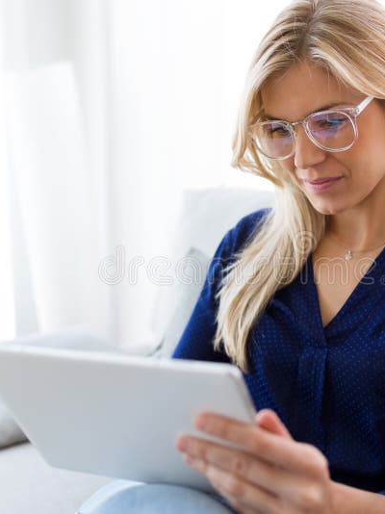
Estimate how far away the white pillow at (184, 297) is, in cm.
166.0
